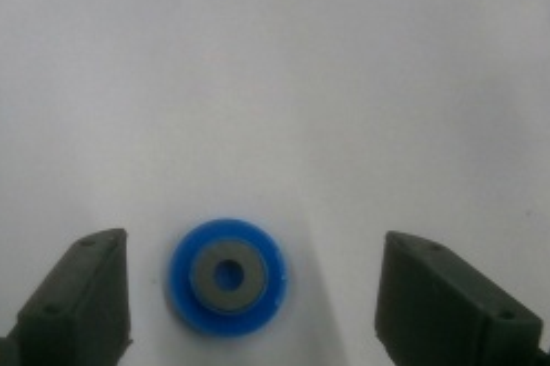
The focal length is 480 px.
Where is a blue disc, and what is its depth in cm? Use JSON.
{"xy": [229, 280], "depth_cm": 11.9}
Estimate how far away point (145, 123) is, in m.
0.132
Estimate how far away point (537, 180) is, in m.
0.136
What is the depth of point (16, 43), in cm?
13.4
